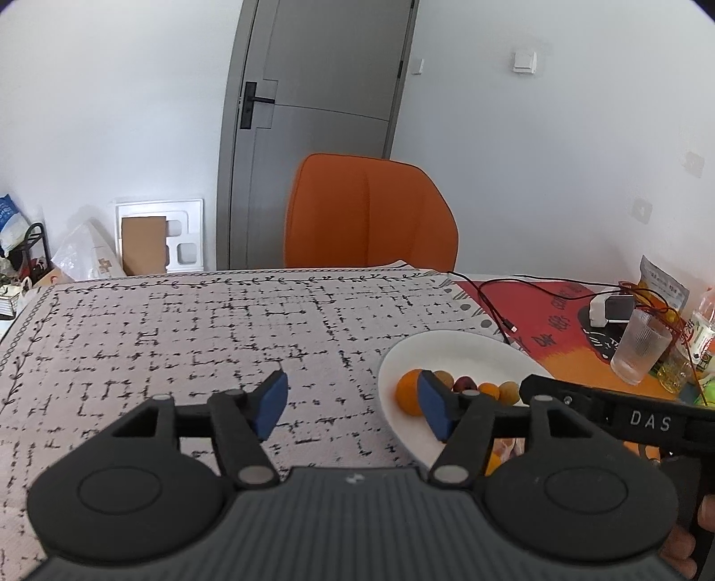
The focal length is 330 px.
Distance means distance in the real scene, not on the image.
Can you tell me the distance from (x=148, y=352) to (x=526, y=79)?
4.053ft

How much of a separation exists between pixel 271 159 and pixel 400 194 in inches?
37.04

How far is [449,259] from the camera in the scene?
85.4cm

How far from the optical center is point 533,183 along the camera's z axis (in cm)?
89.6

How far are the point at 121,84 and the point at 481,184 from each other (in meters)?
1.65

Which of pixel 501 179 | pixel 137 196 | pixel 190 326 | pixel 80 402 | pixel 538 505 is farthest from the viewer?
pixel 137 196

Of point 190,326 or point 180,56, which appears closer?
point 190,326

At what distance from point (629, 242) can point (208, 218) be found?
1708 millimetres

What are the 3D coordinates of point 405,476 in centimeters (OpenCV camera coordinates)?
(1.0, 3.5, 5.9)

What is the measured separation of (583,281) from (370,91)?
4.470ft

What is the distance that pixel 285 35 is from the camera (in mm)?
1173

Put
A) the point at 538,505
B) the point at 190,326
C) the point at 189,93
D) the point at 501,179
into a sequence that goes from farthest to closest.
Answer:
the point at 189,93
the point at 501,179
the point at 190,326
the point at 538,505

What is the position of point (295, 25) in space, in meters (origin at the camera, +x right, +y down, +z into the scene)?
(-0.282, -1.292, 1.158)

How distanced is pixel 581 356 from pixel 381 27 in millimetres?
1736

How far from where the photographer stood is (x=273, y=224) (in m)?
1.67

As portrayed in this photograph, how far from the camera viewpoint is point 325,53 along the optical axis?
1.29 m

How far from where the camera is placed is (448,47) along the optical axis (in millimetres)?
1130

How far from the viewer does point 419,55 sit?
133.5 centimetres

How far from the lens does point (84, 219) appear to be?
1.24 meters

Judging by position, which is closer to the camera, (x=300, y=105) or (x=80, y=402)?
(x=80, y=402)

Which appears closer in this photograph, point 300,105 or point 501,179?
point 501,179

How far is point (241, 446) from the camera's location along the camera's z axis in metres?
0.07

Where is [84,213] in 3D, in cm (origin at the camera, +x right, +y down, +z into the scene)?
(-136.6, -43.2, 122.6)
